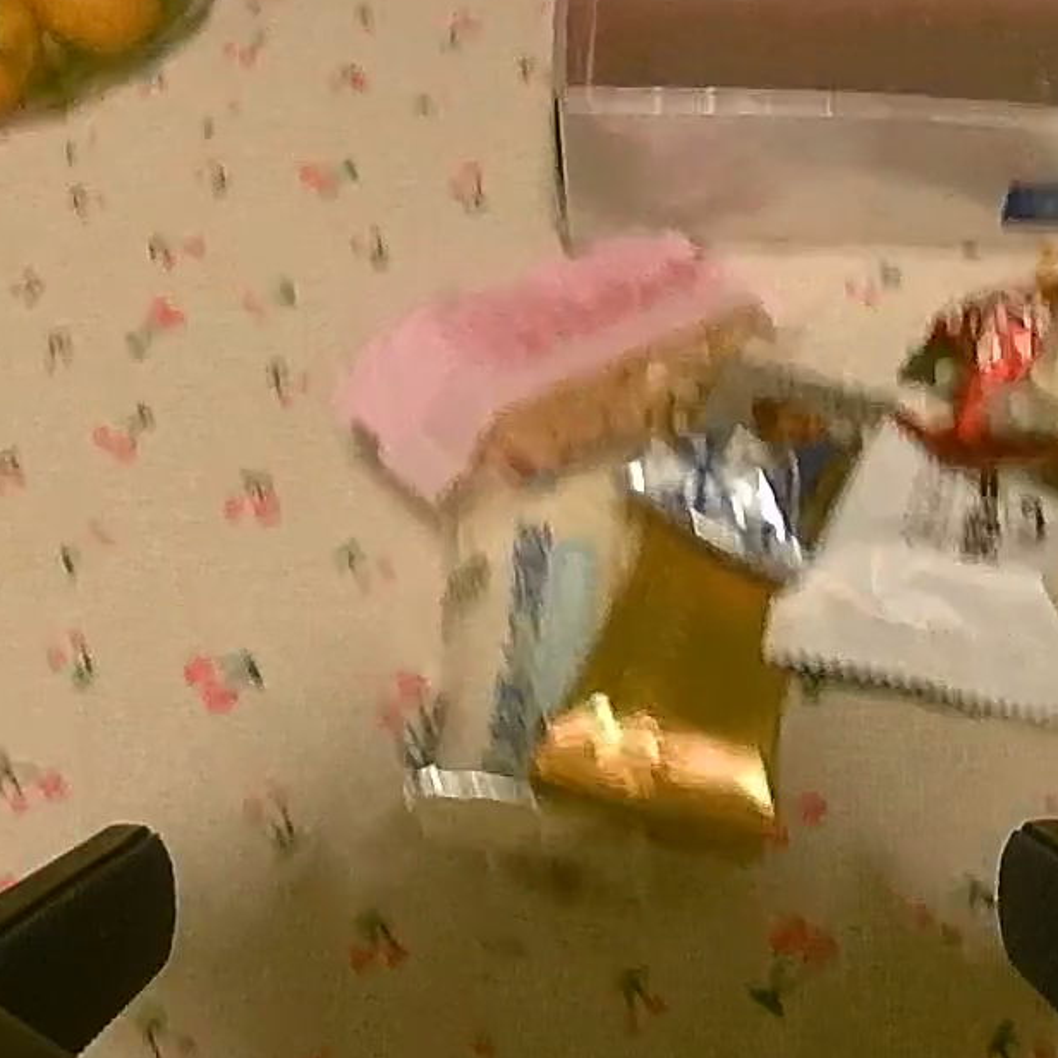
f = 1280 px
How long is the pink snack packet seen at 533,373, as best you can tell? No need to be exact.
Answer: About 4 in
Depth check: which is nearer the camera, the pink box seen at 830,16 or the white packet seen at 935,574?
Answer: The white packet
